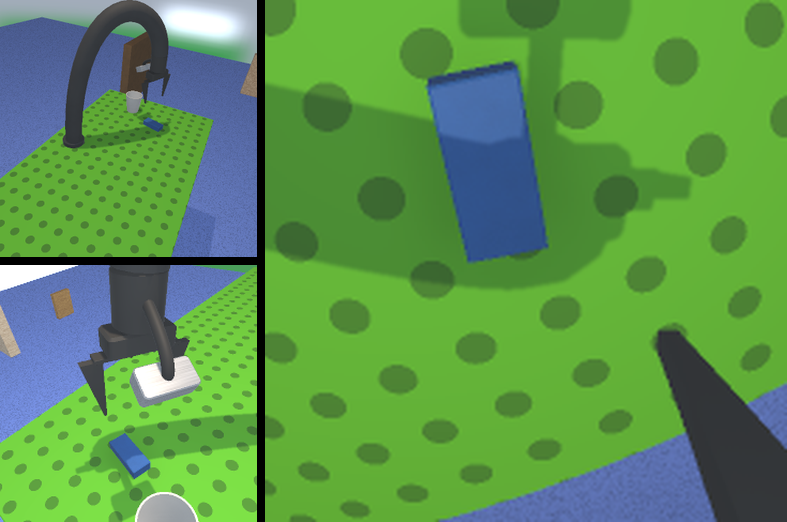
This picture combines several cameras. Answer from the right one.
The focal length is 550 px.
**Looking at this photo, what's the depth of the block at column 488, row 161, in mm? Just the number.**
242

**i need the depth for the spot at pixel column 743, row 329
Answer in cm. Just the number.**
34.8

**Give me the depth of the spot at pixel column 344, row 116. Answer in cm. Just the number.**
24.6

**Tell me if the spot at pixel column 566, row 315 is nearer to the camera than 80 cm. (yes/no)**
yes

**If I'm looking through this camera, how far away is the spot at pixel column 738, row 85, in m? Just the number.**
0.263

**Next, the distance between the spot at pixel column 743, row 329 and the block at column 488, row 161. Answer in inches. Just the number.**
8.5

